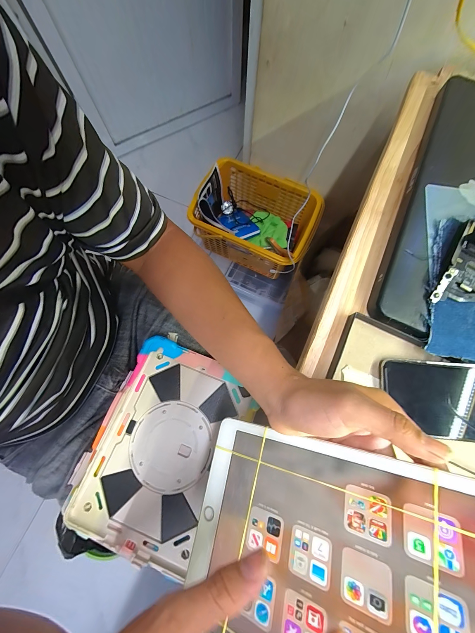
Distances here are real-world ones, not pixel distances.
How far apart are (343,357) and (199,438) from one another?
0.222 meters

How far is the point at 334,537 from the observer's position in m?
0.181

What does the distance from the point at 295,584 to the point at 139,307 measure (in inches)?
14.43

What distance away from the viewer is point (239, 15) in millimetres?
971

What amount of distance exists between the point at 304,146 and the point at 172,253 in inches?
23.04

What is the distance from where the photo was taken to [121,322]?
0.385m

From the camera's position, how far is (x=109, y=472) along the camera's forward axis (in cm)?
32.8

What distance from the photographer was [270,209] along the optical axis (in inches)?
34.21

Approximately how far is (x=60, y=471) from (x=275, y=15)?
0.848 m

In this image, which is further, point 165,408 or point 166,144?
point 166,144

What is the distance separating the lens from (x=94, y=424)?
1.208 feet

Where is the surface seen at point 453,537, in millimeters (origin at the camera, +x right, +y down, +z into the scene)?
(135, 138, 154)

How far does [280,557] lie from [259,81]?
31.58 inches

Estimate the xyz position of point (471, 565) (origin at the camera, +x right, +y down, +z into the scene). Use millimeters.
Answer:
(139, 147, 146)

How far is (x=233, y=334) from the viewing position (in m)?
0.241

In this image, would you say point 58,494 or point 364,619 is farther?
point 58,494

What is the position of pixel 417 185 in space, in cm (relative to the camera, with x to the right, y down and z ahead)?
(21.6, -15.7, 29.6)

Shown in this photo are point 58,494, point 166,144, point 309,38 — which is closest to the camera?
point 58,494

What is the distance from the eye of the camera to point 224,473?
0.790ft

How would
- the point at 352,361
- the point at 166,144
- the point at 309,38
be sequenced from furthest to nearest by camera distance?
the point at 166,144
the point at 309,38
the point at 352,361

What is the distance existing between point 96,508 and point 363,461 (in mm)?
334

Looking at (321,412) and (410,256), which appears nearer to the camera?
(321,412)

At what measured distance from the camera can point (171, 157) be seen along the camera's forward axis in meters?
1.242
